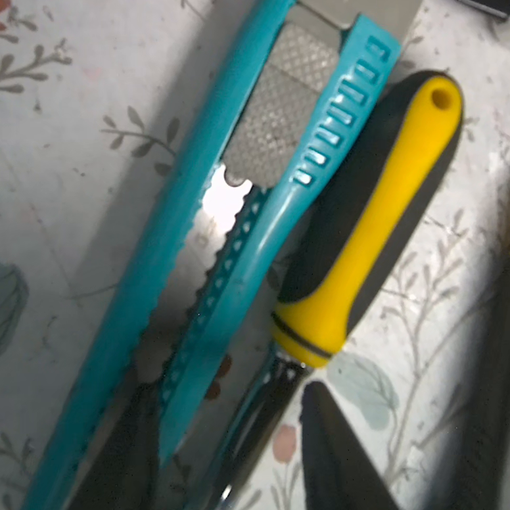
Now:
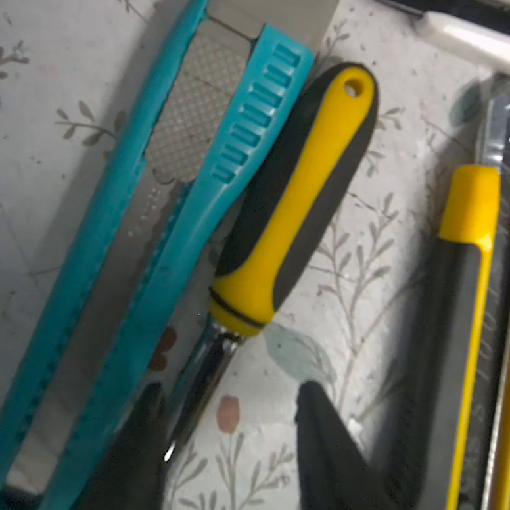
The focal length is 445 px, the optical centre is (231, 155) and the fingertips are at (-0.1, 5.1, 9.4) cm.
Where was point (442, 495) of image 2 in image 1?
out of view
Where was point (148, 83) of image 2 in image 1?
[220, 80]
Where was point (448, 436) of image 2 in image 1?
out of view
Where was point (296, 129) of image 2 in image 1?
[376, 142]
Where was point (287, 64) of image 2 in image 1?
[377, 58]
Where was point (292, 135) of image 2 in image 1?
[372, 148]
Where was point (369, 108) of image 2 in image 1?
[457, 122]
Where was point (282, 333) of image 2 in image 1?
[343, 358]
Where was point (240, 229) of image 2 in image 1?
[309, 249]
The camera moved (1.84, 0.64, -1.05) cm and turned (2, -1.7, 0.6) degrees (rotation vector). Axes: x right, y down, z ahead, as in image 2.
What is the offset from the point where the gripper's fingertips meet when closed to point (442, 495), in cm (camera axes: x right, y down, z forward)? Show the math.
Match in image 1: out of view, so can't triangulate
Estimated depth ≈ 10.8 cm
Right of the camera ≈ 5.2 cm
Down from the camera ≈ 7.7 cm
Offset = (right, down, depth) − fingertips = (5.2, 7.7, 10.8) − (-0.1, 5.1, 9.4) = (5.3, 2.6, 1.4) cm
Would closing now pinch that exact spot? no
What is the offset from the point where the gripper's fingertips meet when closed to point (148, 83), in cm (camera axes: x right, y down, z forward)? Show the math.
Match in image 1: (220, 80)
Lens distortion: small
Without the rotation = (220, 80) rotated by (-2, 1.7, -0.6) degrees = (233, 96)
Disparity in x = 233 − 148 = 85 px
Pixels from centre = 233 − 231 = 2 px
Depth = (focal length × move right − pixels from centre × move ahead) / disparity = (445 × 1.84 − 2 × (-1.05)) / 85 = (818.8 − (-2.1)) / 85 = 820.9 / 85 = 9.7 cm
Right of the camera = (x − centre x) × depth / focal length = (148 − 231) × 9.7 / 445 = -1.8 cm
Down from the camera = (y − centre y) × depth / focal length = (83 − 155) × 9.7 / 445 = -1.6 cm
Offset = (right, down, depth) − fingertips = (-1.8, -1.6, 9.7) − (-0.1, 5.1, 9.4) = (-1.7, -6.7, 0.3) cm
Would closing now pinch that exact spot? no
